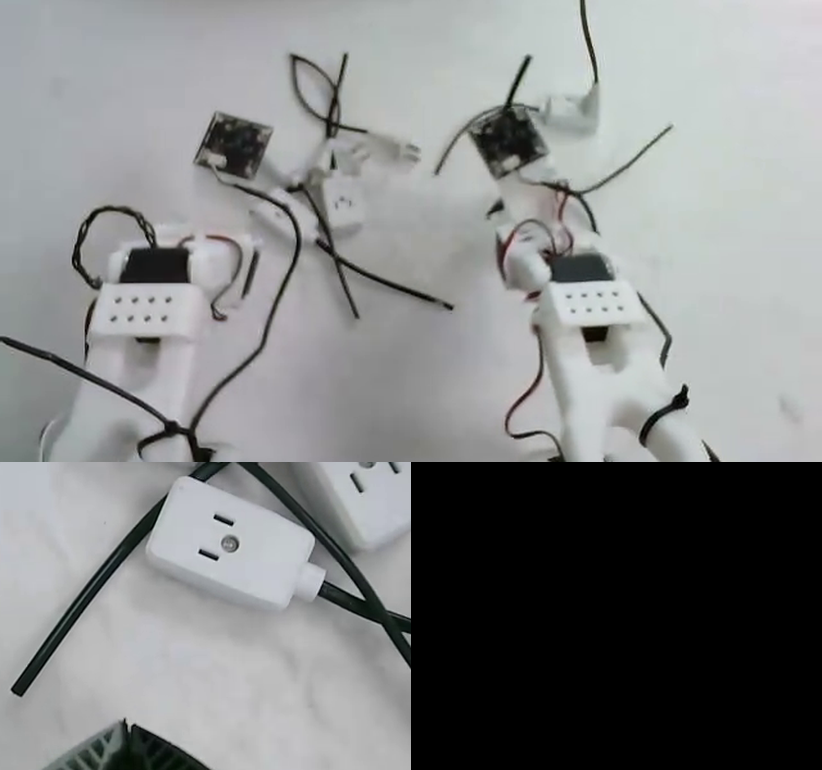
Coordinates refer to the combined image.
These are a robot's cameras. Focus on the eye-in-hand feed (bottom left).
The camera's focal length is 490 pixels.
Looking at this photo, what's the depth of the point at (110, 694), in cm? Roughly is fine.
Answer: It's about 16 centimeters away.
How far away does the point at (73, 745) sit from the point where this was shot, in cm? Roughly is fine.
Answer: It's 16 centimeters away.
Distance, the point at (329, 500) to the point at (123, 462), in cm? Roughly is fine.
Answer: roughly 7 centimeters
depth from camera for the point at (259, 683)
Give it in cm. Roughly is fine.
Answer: The camera is 16 centimeters from the point at (259, 683).
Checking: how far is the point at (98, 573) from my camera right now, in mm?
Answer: 161 millimeters.
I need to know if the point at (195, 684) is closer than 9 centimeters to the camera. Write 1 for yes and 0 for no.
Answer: 0
